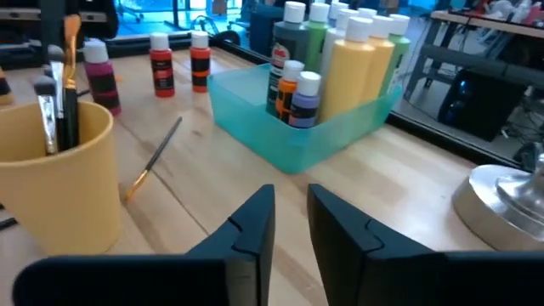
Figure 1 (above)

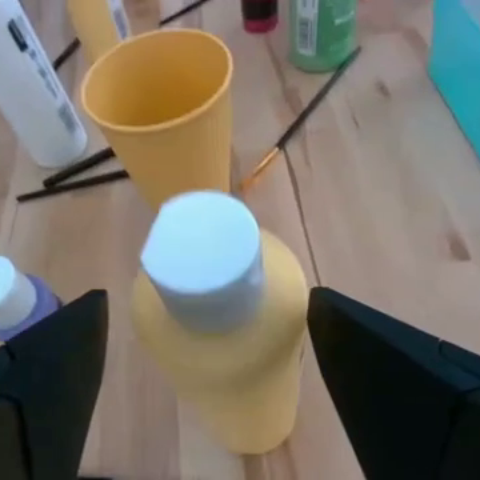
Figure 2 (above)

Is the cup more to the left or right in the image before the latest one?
left
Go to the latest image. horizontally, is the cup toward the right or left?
left
